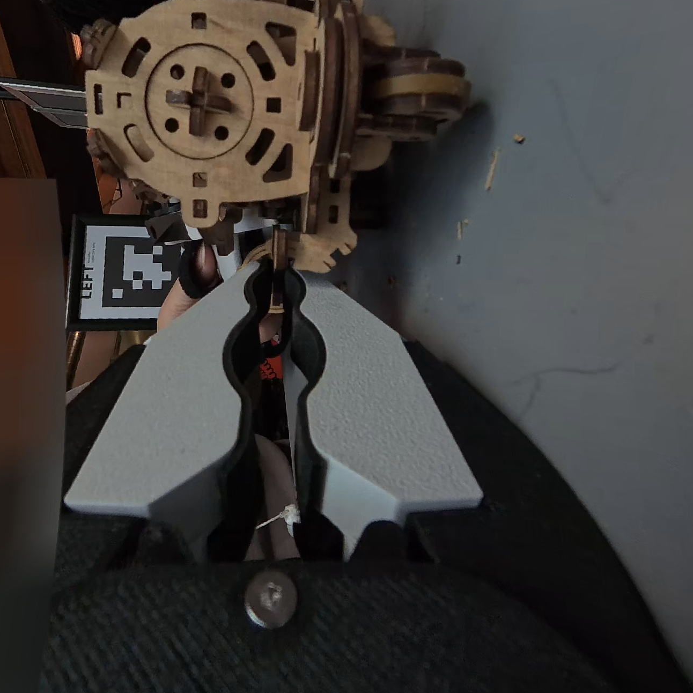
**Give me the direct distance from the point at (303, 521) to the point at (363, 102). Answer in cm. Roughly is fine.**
21 cm

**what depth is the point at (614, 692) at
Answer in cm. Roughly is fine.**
5 cm

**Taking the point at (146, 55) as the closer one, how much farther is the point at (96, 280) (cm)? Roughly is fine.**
69 cm

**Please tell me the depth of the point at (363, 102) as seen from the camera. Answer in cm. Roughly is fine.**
9 cm

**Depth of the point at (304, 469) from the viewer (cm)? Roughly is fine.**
8 cm

